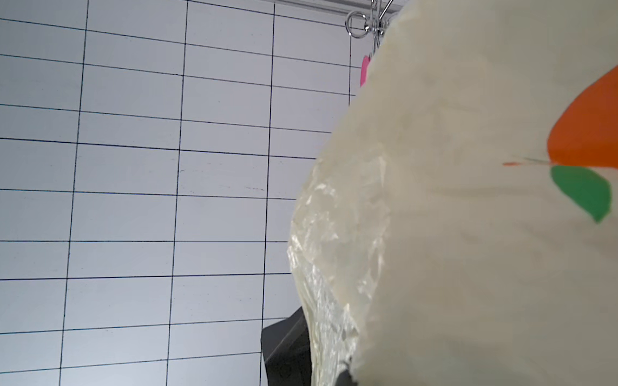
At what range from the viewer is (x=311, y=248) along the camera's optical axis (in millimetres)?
119

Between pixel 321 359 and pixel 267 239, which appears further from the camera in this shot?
pixel 267 239

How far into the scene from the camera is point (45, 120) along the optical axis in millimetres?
694

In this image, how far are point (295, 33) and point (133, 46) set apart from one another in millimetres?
300

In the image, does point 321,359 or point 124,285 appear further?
point 124,285

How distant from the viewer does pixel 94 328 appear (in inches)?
28.13

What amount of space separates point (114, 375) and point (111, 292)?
14.0cm

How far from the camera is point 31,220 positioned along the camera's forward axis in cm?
69.1

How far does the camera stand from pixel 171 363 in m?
0.737

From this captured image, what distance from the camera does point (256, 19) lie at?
745mm

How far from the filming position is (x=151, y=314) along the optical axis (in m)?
0.727

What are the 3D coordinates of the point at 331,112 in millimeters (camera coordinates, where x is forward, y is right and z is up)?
(773, 54, 162)

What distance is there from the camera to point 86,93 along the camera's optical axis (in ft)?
2.306

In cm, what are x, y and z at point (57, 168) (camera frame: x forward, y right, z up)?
(69.7, -42.7, 4.2)

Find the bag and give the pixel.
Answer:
[585,248]

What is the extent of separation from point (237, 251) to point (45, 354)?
1.129ft

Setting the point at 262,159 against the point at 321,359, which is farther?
the point at 262,159

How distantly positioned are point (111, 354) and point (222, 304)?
0.198 metres
